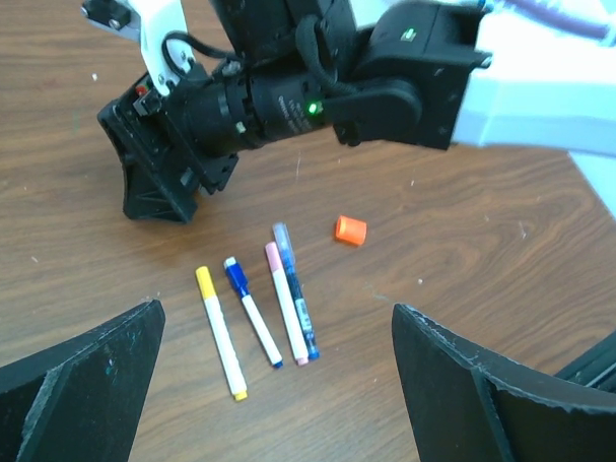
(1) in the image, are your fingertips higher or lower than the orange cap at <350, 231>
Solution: The fingertips are lower in the image.
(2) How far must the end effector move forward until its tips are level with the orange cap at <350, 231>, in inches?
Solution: The orange cap at <350, 231> is 9 inches ahead.
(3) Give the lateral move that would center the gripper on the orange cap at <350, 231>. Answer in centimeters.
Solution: About 7 centimeters to the right.
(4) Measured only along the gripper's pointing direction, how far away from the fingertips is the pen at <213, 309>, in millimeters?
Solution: About 115 millimeters.
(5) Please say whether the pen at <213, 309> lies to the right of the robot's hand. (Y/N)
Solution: N
